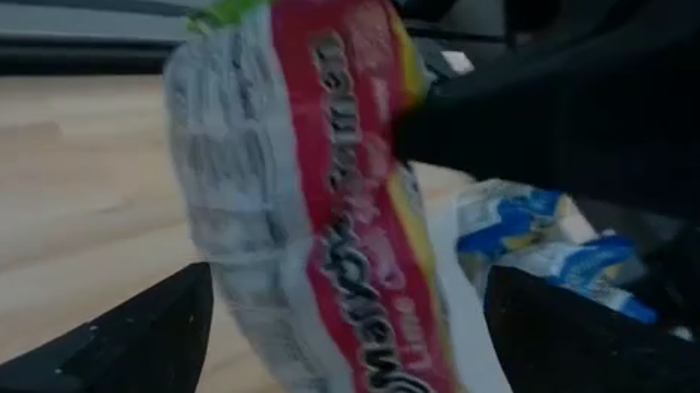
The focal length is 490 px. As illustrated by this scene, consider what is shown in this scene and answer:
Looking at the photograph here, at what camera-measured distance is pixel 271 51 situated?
0.106 metres

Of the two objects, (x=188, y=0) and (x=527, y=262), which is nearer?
(x=527, y=262)

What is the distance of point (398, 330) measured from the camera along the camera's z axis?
0.111 m

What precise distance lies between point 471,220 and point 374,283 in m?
0.283

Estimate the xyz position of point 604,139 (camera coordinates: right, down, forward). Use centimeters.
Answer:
(5.7, -1.3, 11.4)

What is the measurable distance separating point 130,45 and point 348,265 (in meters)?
0.328

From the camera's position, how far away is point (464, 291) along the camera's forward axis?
15.37 inches

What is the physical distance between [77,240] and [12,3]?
1.497m

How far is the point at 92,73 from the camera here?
0.337 meters

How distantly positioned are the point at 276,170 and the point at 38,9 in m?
1.688

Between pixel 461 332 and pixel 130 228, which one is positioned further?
pixel 461 332

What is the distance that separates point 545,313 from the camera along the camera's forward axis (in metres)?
0.085

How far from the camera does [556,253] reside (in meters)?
0.386

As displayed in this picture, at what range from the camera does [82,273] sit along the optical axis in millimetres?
262

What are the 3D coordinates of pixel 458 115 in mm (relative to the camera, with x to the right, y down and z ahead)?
(24, -18, 113)

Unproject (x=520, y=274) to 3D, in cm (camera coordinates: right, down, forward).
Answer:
(3.4, 1.6, 10.0)

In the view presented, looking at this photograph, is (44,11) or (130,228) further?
(44,11)

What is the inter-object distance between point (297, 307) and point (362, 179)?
0.110ft

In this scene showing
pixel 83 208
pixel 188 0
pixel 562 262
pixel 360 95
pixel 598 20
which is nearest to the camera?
pixel 360 95

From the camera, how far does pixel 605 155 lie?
11.5cm

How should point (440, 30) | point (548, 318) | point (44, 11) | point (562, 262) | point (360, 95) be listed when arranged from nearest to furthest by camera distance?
point (548, 318) → point (360, 95) → point (562, 262) → point (44, 11) → point (440, 30)

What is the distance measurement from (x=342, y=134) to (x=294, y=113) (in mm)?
12

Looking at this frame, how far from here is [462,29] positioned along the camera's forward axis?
3.283 m
